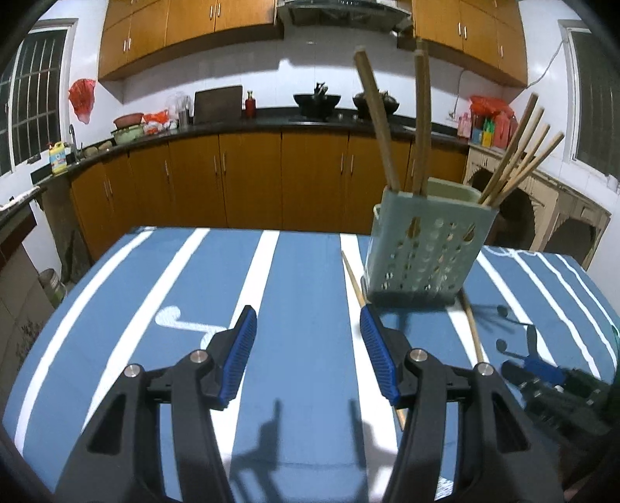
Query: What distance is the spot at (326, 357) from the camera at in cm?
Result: The depth is 21.4 centimetres.
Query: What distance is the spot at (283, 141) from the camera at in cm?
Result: The depth is 123.8 centimetres.
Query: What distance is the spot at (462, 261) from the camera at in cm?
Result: The depth is 23.2 centimetres.
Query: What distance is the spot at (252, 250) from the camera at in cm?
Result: The depth is 36.0 centimetres.
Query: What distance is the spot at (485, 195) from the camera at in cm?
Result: The depth is 18.9 centimetres.
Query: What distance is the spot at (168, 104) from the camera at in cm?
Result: The depth is 146.6 centimetres.
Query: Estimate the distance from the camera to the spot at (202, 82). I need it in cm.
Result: 143.9 centimetres or so.
